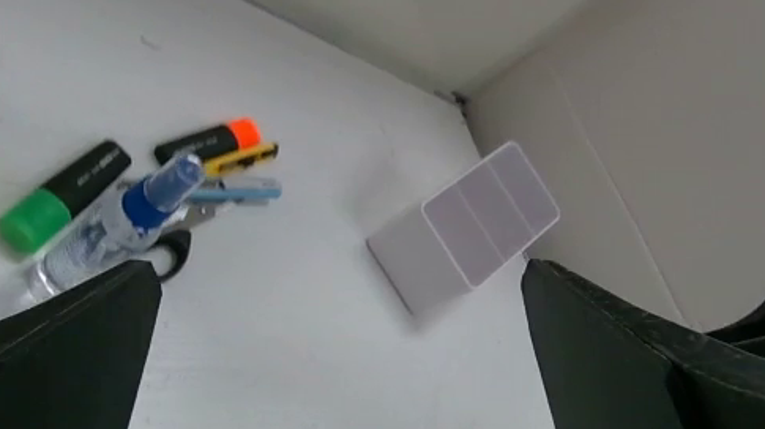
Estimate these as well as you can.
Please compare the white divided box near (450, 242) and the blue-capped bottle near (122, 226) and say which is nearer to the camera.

The blue-capped bottle

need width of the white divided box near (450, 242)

Approx. 9.2cm

